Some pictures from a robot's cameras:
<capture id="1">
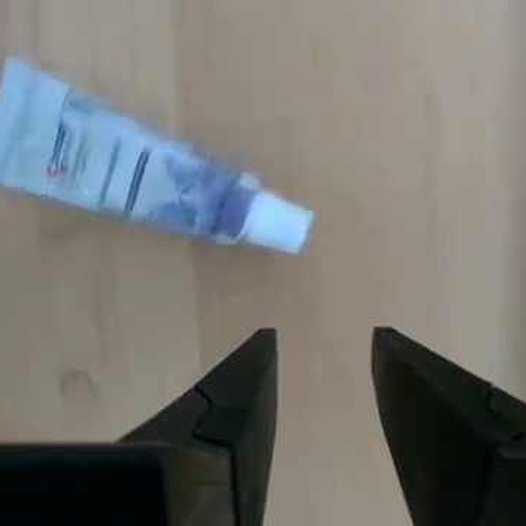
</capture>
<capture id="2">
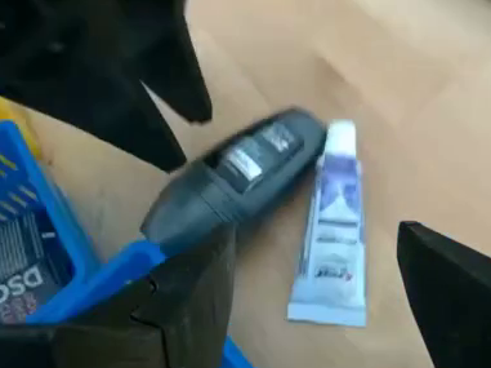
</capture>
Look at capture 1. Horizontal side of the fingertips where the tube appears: left
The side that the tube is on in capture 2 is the right.
